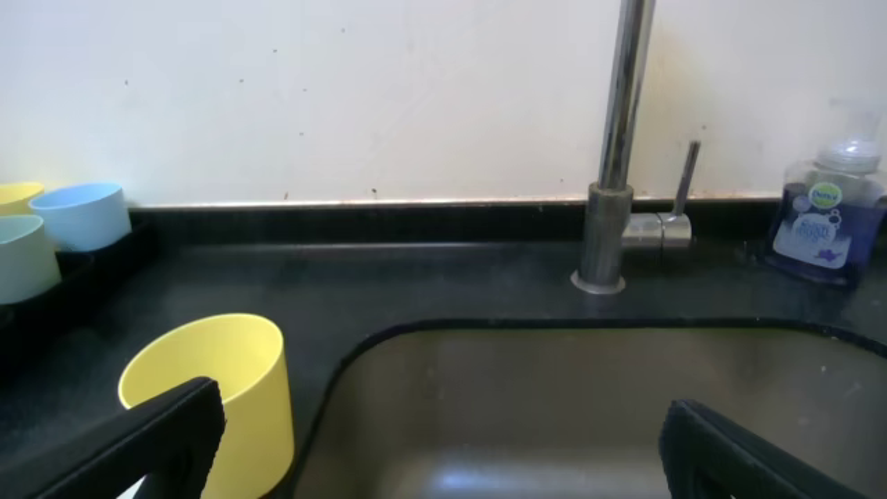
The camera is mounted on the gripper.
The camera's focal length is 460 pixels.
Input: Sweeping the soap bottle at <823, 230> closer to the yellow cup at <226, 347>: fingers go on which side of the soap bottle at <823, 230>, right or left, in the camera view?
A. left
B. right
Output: B
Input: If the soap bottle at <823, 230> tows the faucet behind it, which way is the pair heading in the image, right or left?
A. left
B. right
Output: B
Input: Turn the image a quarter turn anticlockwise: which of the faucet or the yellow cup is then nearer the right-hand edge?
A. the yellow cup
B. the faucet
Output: A
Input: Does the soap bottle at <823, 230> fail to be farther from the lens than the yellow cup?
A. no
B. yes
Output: A
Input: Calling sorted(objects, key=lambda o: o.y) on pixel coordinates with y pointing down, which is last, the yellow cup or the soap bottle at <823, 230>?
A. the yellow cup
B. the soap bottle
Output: A
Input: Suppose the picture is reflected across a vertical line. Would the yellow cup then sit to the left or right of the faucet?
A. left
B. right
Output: B
